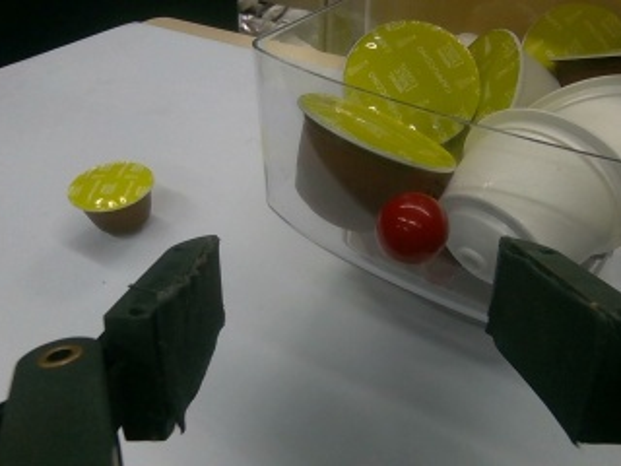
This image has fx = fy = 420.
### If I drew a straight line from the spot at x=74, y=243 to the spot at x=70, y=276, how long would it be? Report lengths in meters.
0.030 m

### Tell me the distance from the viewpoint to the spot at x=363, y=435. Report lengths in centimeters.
19.9 cm

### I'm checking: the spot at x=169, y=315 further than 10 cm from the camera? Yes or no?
no

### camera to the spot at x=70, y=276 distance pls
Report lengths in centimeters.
26.6 cm

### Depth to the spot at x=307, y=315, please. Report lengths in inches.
9.8 in

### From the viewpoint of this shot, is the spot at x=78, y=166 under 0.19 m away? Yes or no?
no

